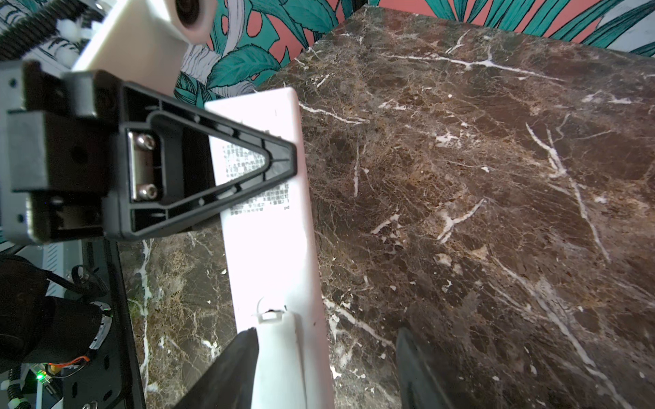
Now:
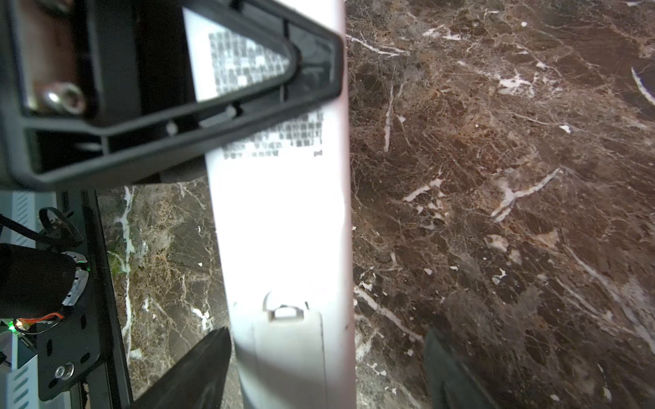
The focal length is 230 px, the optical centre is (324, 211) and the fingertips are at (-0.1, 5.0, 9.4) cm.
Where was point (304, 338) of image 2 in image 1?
[283, 334]
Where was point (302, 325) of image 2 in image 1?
[282, 324]
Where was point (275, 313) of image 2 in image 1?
[263, 316]
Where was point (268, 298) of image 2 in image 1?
[259, 304]
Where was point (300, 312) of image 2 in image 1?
[280, 314]
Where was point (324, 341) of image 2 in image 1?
[299, 336]
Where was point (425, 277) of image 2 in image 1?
[391, 293]
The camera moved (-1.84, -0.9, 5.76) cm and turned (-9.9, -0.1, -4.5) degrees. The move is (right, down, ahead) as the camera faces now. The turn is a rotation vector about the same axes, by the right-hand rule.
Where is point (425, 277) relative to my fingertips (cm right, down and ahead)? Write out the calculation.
In image 1: (391, 293)
Lens distortion: small
With the camera's turn undone = (391, 293) rotated by (9.9, 0.1, 4.5) degrees = (384, 255)
Parallax in x = 384 − 425 = -41 px
Pixels from centre = 384 − 324 = 60 px
Depth = (focal length × move right − pixels from centre × move ahead) ÷ parallax = (230 × (-1.84) − 60 × 5.76) ÷ (-41) = (-423.2 − 345.6) ÷ (-41) = -768.8 ÷ (-41) = 18.8 cm
Right of the camera ≈ 8.2 cm
Down from the camera ≈ 5.1 cm
From the fingertips = (right, down, depth) − fingertips = (8.2, 5.1, 18.8) − (-0.1, 5.0, 9.4) = (8.3, 0.1, 9.4) cm
Would closing now pinch that exact spot? no
